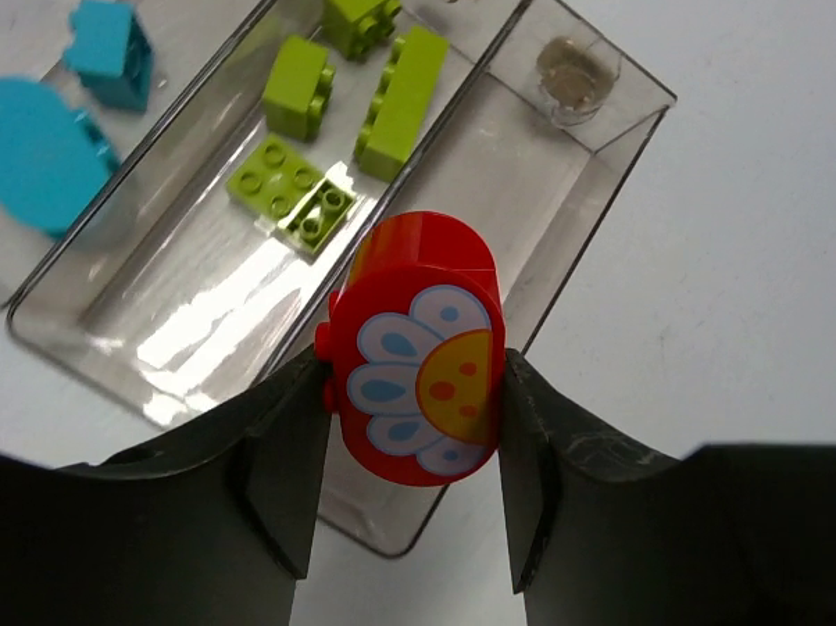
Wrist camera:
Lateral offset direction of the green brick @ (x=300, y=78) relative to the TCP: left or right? left
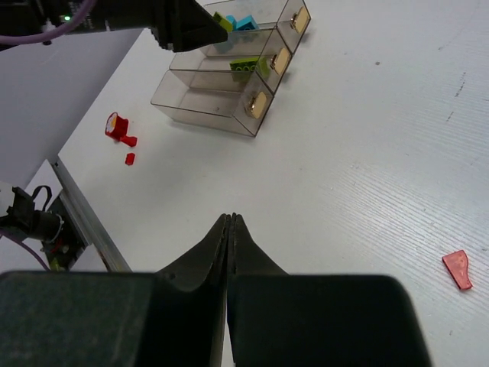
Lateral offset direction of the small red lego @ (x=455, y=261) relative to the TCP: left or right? right
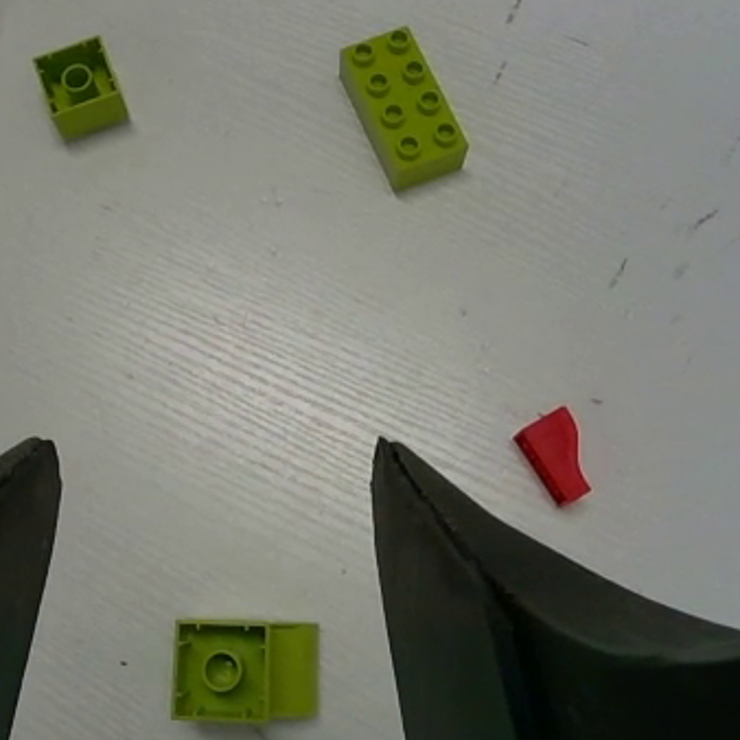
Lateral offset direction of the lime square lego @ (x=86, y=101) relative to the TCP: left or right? left
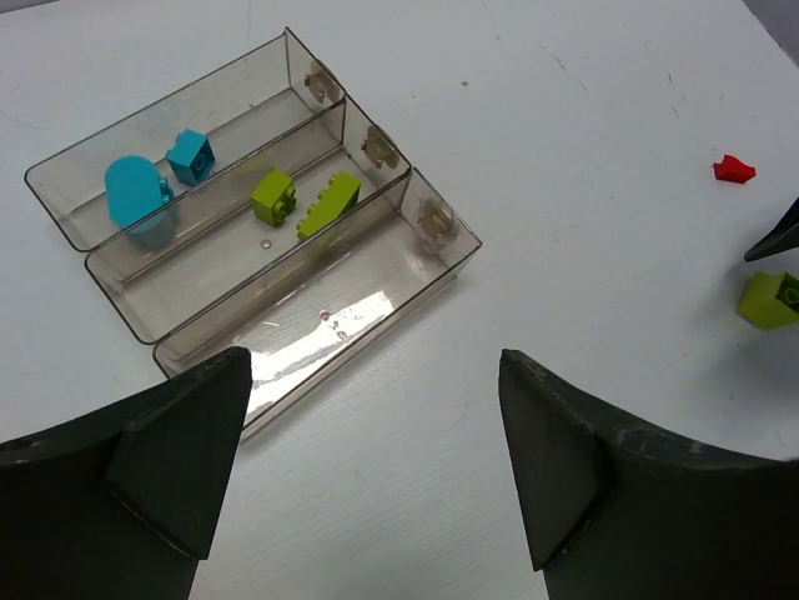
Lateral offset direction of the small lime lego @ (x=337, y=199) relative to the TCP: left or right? left
